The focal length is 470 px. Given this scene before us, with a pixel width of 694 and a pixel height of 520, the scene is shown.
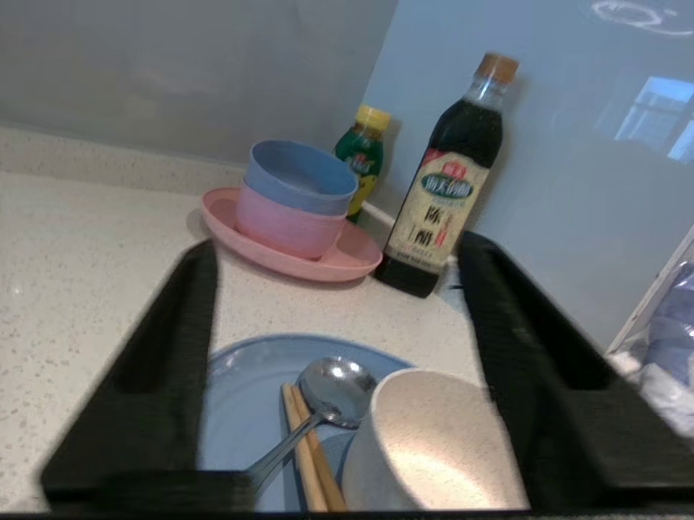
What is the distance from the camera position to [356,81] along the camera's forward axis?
64.3cm

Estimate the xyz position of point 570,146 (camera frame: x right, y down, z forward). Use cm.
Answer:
(20.7, -10.7, 46.5)

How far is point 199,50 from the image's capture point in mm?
498

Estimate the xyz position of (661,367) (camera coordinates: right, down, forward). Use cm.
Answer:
(27.4, 9.5, 44.1)

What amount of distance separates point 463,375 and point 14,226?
1.253 ft

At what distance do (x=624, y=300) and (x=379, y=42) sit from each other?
42.6 centimetres

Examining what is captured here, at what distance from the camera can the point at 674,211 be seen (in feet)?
1.34

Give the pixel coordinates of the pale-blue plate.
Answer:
(243, 405)

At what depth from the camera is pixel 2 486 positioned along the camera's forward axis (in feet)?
0.55

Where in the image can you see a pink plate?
(344, 260)

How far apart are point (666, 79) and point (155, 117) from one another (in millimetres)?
484

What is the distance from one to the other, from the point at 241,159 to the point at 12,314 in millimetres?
392

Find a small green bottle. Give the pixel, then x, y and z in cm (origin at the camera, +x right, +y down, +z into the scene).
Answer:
(360, 155), at (1.4, -13.1, 59.9)

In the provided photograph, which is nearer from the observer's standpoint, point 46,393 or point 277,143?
point 46,393

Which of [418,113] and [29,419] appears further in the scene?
[418,113]

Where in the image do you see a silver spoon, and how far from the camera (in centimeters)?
[336,386], 28.0 centimeters

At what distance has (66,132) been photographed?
0.47m

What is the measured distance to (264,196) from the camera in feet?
1.45

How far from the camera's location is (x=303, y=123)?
632mm

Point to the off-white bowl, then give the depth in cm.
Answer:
(438, 448), 25.1 cm

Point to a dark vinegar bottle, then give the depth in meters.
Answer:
[450, 181], 0.485 meters

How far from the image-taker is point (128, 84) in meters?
0.47

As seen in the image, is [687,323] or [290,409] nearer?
[290,409]
